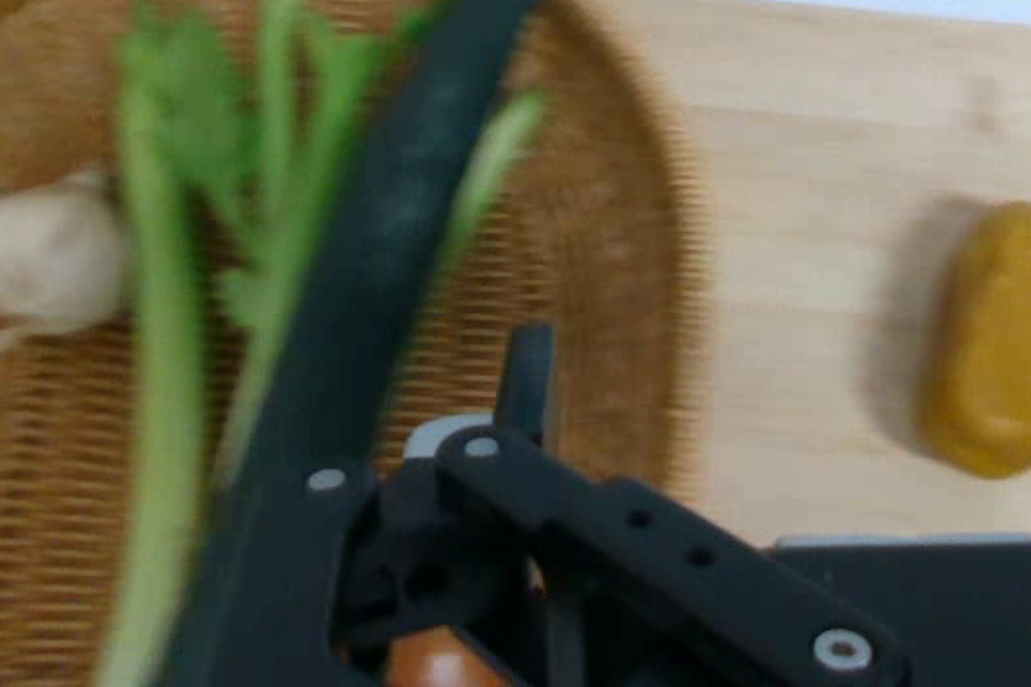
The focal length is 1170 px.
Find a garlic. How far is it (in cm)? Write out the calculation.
Position in the image: (61, 230)
Edge pixels: (34, 189), (73, 332)
Size in pixels = √((73 - 34)² + (332 - 189)²) = 148 px
True size ≈ 4.5 cm
Depth = focal length · true size / size in pixels = 1170 · 4.5 / 148 = 35.6 cm
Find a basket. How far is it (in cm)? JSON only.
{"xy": [592, 244], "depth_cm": 39.9}
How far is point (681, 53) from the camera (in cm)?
44.2
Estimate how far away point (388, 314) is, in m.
0.32
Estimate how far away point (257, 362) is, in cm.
36.4
